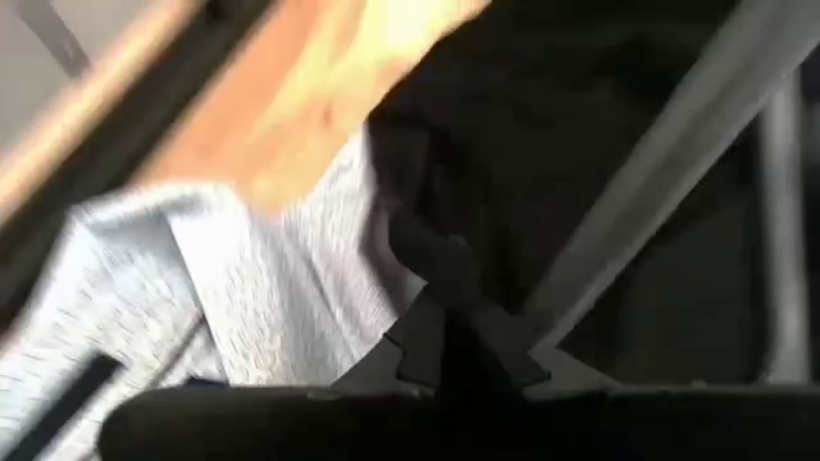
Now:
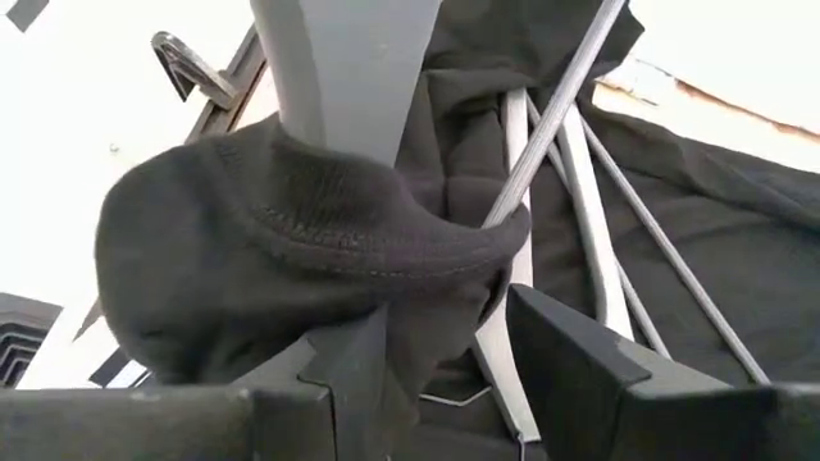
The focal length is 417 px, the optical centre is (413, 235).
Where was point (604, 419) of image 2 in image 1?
on the gripper
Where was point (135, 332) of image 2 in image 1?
moved
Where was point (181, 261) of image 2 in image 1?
moved
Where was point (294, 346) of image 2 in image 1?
on the gripper
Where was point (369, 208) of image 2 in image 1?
moved
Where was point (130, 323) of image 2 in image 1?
moved
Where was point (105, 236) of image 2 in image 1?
moved
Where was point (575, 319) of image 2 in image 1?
on the gripper
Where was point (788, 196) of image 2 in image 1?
out of view
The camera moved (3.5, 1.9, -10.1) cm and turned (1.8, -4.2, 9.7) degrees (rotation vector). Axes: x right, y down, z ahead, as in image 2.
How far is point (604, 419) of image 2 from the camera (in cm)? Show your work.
Match in image 1: it moves with the camera, so can't triangulate
Estimated depth ≈ 6.4 cm
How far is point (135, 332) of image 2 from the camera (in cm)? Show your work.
Match in image 1: it moved, so can't triangulate
Estimated depth ≈ 8.4 cm
